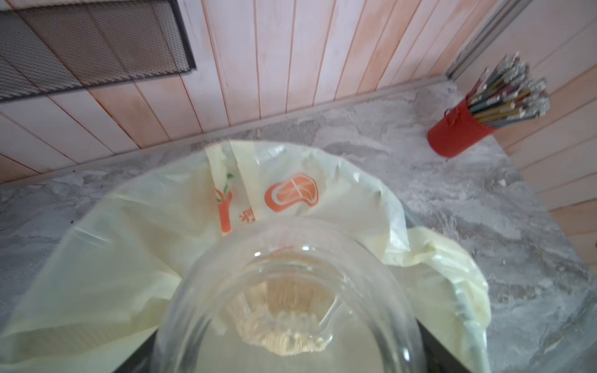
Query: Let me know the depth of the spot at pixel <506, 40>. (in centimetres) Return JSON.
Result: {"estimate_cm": 51.5}
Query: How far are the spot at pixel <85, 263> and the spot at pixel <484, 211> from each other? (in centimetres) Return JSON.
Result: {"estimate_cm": 67.2}
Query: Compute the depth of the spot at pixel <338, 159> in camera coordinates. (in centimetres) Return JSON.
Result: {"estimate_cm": 15.6}
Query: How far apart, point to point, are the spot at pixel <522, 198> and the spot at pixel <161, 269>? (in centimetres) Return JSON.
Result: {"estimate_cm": 75.1}
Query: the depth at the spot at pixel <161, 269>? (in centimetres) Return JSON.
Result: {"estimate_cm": 15.8}
